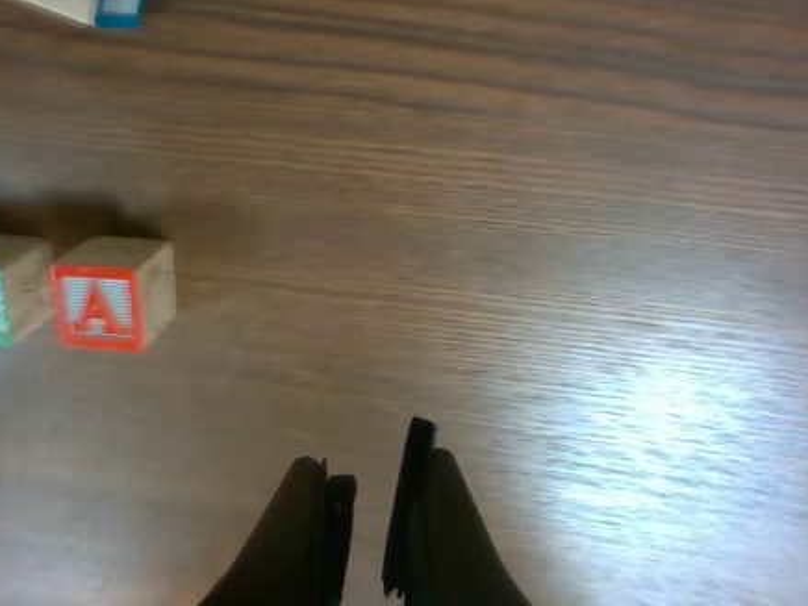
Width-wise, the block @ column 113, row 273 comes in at 4.0 centimeters.
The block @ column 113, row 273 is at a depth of 19.3 centimeters.
